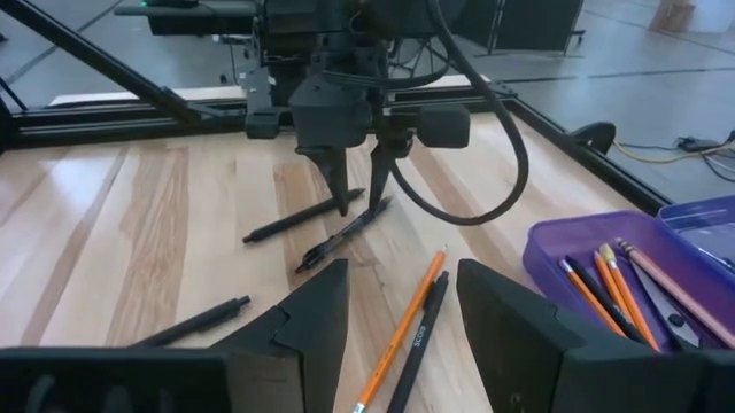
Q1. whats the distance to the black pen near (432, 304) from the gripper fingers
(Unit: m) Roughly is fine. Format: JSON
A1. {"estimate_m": 0.20}

